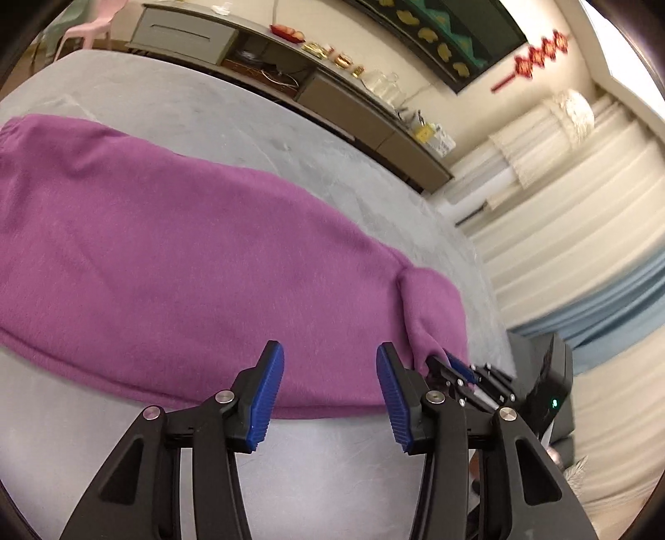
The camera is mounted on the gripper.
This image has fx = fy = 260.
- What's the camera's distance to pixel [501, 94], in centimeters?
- Somewhere near 108.2 centimeters.
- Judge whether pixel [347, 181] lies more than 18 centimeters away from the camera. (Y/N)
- Y
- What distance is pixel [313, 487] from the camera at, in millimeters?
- Roughly 162 millimeters.
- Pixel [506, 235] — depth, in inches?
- The camera is 58.8 inches from pixel [506, 235].
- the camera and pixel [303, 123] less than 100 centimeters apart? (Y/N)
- Y
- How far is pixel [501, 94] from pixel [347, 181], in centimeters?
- About 173.5 centimeters apart.
